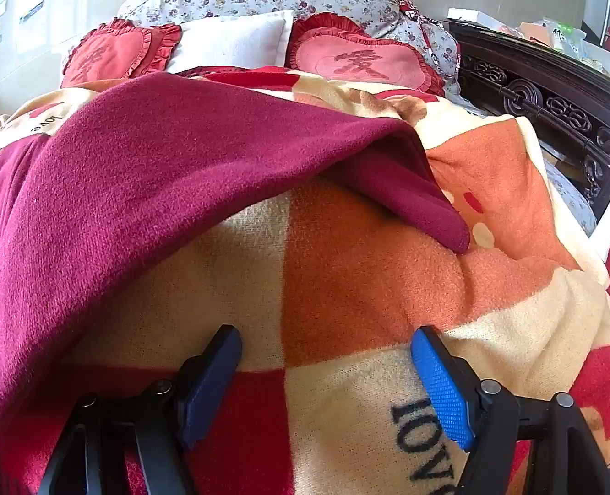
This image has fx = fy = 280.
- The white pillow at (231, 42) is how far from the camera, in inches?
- 20.1in
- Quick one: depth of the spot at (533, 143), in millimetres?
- 223mm
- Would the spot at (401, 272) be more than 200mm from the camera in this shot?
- Nope
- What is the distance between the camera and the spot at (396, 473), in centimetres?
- 6.9cm
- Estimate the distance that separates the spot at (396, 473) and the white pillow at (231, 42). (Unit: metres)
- 0.735m
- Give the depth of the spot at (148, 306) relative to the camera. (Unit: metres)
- 0.094m
